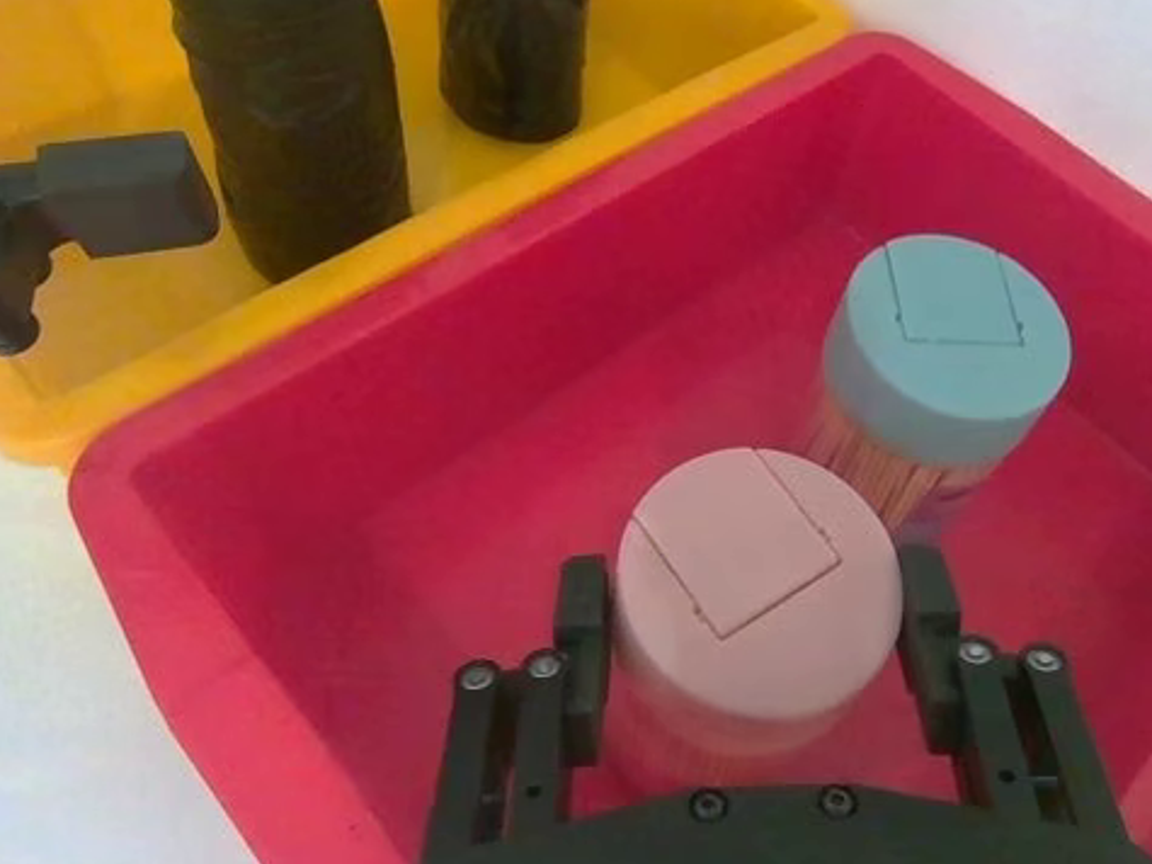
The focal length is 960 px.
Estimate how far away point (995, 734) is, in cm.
13.1
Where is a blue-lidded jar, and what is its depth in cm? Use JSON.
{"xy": [939, 370], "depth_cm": 18.9}
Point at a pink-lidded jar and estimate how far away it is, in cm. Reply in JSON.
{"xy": [745, 595], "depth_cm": 14.4}
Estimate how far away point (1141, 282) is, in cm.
24.7
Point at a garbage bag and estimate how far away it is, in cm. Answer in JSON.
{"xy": [272, 40], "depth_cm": 20.4}
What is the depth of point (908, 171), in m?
0.28
